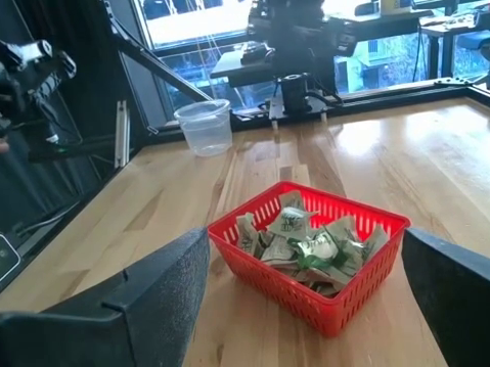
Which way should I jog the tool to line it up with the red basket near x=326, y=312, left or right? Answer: Right
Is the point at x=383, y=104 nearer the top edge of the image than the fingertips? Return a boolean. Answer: True
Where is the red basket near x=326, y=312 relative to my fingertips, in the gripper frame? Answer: Right: 2.2 cm; down: 10.8 cm; forward: 8.8 cm
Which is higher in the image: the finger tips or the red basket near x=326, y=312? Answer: The finger tips
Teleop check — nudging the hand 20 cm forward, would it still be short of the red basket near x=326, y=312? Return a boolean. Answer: False
